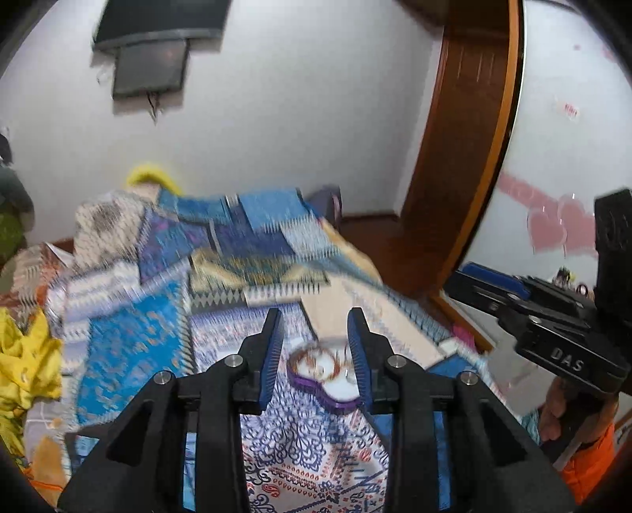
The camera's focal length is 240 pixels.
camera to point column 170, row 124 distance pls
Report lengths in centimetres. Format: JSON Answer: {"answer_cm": 98.0}
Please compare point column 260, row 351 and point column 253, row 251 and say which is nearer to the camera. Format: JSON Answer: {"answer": "point column 260, row 351"}
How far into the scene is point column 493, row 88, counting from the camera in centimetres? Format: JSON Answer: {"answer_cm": 108.9}
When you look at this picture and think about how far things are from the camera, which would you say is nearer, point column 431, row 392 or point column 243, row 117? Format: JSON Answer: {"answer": "point column 431, row 392"}
